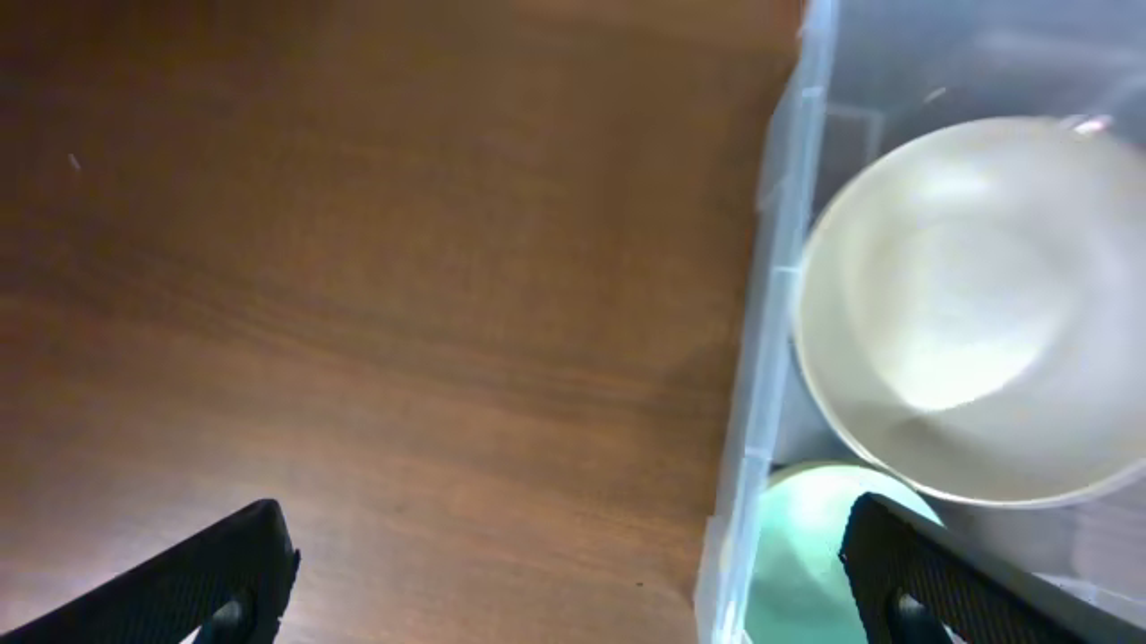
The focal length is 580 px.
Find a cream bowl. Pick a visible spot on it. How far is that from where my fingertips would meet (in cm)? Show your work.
Where the fingertips would meet: at (570, 529), depth ~ 9.5 cm
Cream bowl: at (976, 322), depth ~ 35.0 cm
Ahead = object depth - fingertip depth = 35.0 - 9.5 = 25.5 cm
Right of the fingertips ~ 24.4 cm
Down from the fingertips ~ -3.4 cm
Straight-line distance = sqrt(ahead**2 + right**2 + down**2) = sqrt(25.5**2 + 24.4**2 + (-3.4)**2) = 35.5 cm
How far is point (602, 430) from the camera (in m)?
0.385
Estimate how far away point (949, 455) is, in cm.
33.1
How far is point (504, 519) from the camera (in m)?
0.386
